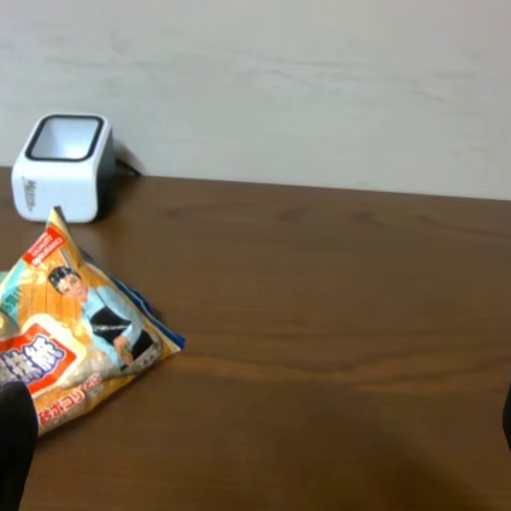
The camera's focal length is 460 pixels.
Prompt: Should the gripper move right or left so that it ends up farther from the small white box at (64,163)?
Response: Right

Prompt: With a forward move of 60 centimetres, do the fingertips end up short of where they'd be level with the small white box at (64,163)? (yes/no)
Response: No

